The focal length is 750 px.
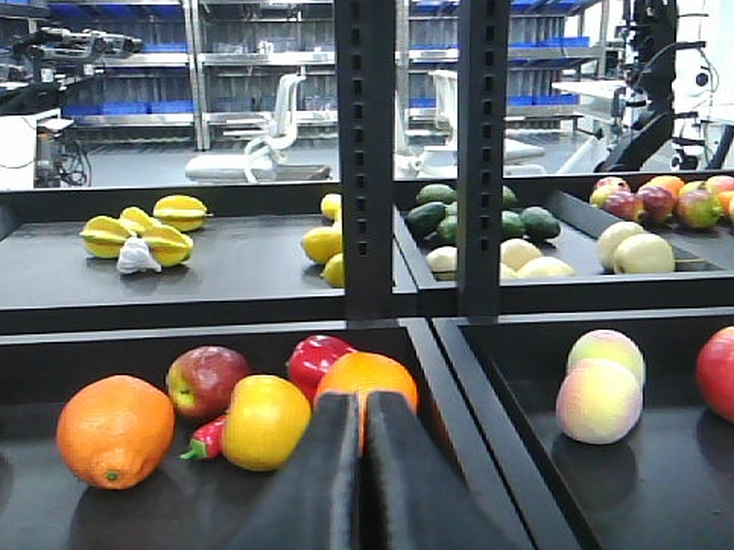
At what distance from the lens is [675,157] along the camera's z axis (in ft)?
7.645

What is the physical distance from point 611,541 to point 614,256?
1.981 feet

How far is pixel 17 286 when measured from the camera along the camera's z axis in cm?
115.3

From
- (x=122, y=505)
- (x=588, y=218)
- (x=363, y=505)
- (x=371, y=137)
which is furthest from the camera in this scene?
(x=588, y=218)

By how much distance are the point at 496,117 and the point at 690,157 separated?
68.10 inches

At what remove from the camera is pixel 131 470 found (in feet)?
2.017

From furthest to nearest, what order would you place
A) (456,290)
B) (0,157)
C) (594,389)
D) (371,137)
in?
(0,157)
(456,290)
(371,137)
(594,389)

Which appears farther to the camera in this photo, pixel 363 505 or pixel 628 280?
pixel 628 280

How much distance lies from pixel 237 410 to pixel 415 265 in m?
0.426

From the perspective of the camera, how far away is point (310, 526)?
78mm

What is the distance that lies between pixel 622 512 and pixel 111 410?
41.7cm

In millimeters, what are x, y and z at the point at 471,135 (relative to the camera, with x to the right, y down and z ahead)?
(107, -143, 770)

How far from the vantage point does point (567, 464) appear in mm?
668

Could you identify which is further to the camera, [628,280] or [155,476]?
[628,280]

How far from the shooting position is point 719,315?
2.699 ft

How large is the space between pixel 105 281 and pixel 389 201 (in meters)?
0.566

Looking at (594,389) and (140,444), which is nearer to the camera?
(140,444)

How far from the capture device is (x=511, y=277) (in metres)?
0.958

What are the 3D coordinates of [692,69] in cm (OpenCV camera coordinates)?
(97.4, -61.9, 226.4)

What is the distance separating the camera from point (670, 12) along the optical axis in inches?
90.74

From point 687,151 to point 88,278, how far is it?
1813 millimetres

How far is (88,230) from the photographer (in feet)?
4.205

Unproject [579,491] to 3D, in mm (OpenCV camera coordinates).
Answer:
(175, 179, 628)
